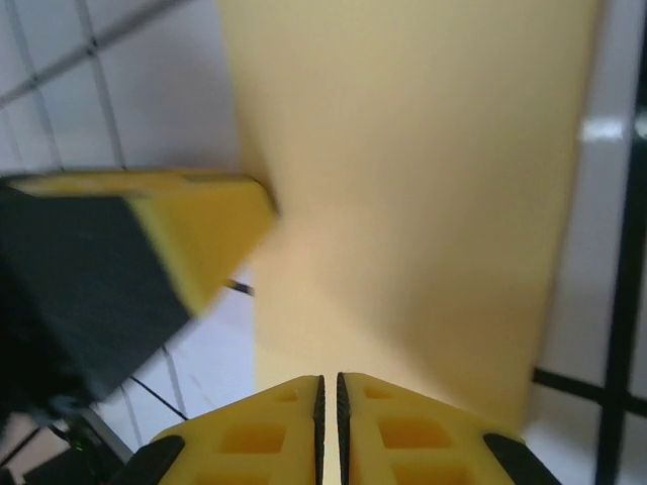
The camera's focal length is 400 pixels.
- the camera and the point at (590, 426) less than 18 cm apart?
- Yes.
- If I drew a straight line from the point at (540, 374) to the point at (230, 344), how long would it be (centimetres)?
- 12.4 cm.
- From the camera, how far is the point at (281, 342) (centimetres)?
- 14.5 cm.
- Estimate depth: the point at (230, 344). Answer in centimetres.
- 17.2 cm.
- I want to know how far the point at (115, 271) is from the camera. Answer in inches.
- 3.7 in.
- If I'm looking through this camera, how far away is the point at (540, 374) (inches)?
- 3.3 in.
